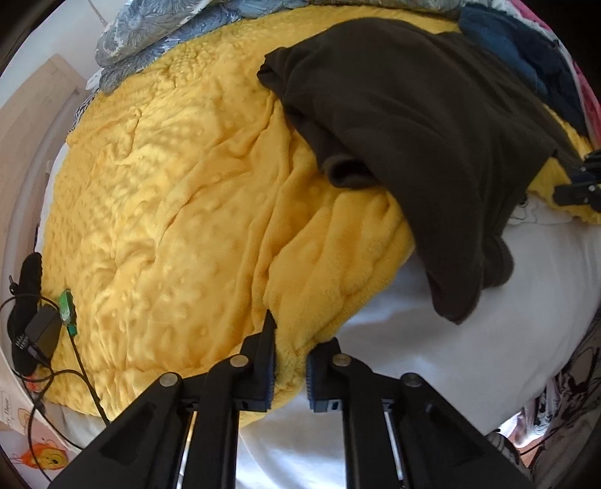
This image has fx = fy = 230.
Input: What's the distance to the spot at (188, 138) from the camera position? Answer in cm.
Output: 18.1 centimeters
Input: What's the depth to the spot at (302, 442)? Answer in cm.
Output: 10.6 centimeters
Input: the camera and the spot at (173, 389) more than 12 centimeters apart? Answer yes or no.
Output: No
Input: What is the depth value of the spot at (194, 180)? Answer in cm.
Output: 16.5 centimeters
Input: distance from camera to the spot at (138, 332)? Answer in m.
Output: 0.139 meters
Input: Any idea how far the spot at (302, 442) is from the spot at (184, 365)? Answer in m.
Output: 0.089 meters
